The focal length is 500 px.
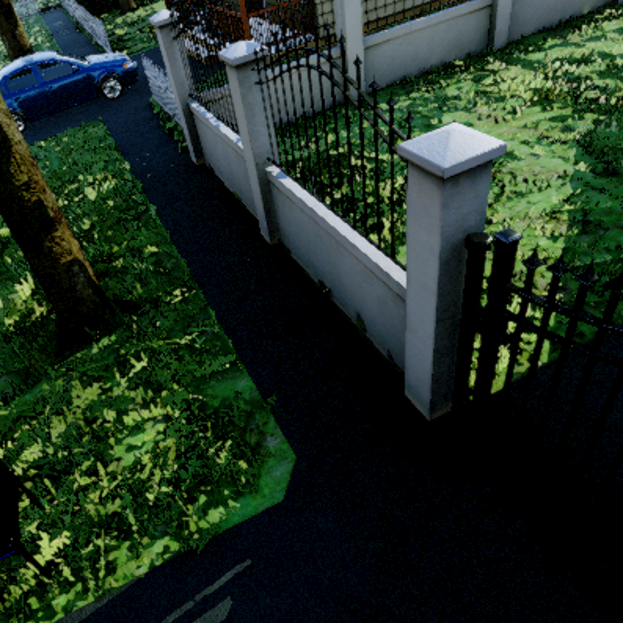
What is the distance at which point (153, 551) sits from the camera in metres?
3.96

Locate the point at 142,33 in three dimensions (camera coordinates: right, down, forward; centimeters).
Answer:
(-659, -1072, 1861)

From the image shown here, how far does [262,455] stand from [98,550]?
159 centimetres

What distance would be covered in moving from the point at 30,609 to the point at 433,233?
415 centimetres

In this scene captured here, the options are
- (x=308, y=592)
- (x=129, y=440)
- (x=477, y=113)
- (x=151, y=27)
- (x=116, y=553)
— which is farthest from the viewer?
(x=151, y=27)

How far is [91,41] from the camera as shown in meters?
19.6

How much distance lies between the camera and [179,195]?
8.40 meters

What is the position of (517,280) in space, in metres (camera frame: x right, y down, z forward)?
(2.14, -0.34, 5.71)

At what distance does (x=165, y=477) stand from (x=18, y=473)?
1.64 metres

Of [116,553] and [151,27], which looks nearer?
[116,553]

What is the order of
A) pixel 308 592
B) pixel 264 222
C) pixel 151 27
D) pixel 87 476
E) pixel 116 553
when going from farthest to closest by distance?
pixel 151 27 → pixel 264 222 → pixel 87 476 → pixel 116 553 → pixel 308 592

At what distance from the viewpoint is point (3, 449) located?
16.0 feet

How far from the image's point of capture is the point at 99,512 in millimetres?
4119

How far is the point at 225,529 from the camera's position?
4.03m

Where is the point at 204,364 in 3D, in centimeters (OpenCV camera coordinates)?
(-116, 57, 523)

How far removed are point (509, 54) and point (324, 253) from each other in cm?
787

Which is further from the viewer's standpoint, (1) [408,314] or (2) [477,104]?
(2) [477,104]

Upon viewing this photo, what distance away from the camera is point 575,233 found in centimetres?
616

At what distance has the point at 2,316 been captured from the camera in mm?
6589

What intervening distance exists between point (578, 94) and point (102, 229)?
794 cm

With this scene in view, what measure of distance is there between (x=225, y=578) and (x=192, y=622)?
0.37 meters

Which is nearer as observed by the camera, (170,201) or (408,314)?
(408,314)

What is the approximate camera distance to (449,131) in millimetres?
3069
